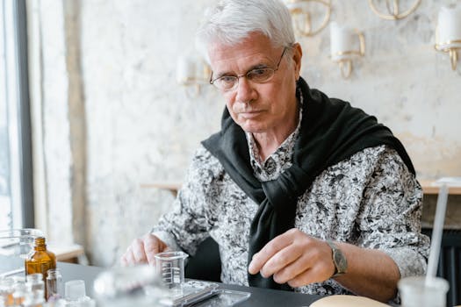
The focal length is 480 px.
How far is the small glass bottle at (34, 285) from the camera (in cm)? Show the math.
Edges: (27, 275), (44, 297)
Real span ~ 4.7 cm
Span in pixels = sqrt((44 - 27)**2 + (297 - 275)**2) = 28 px
Distance from the camera = focal length * real span / span in pixels = 480 * 4.7 / 28 = 80.6 cm
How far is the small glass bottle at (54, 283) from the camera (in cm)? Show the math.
Edges: (53, 269), (54, 300)
Real span ~ 6.3 cm
Span in pixels = sqrt((54 - 53)**2 + (300 - 269)**2) = 31 px
Distance from the camera = focal length * real span / span in pixels = 480 * 6.3 / 31 = 97.5 cm
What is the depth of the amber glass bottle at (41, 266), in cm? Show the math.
Edges: (38, 236), (46, 299)
Real span ~ 13.3 cm
Span in pixels = sqrt((46 - 38)**2 + (299 - 236)**2) = 64 px
Distance from the camera = focal length * real span / span in pixels = 480 * 13.3 / 64 = 99.8 cm
